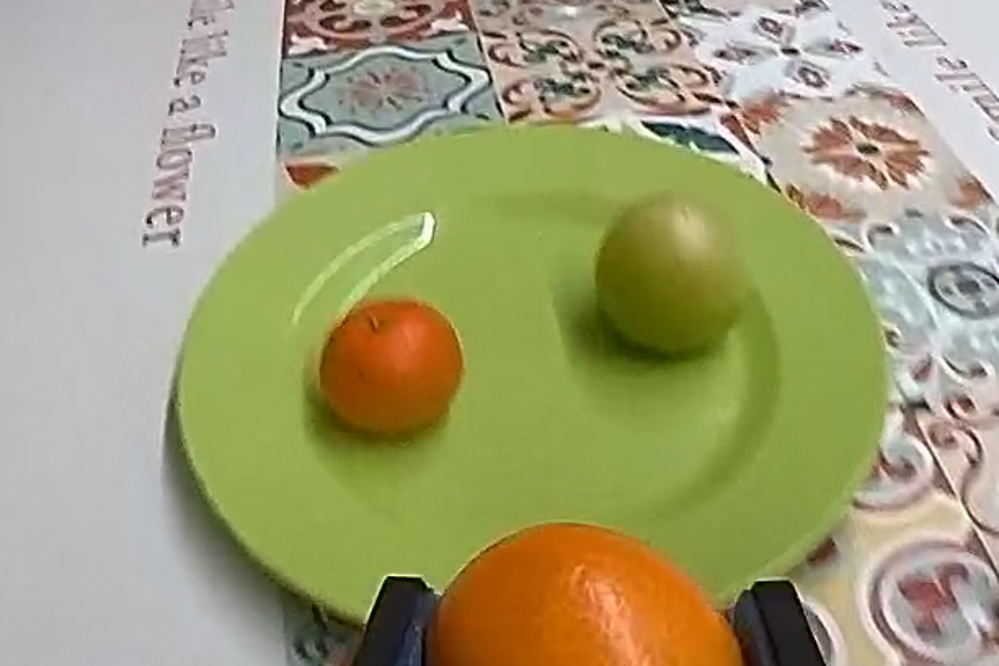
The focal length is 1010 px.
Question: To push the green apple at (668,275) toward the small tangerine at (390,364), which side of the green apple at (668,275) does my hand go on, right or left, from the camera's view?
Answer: right

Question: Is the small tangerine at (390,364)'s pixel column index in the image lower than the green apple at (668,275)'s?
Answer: yes

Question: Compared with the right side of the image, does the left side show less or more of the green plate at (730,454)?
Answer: less

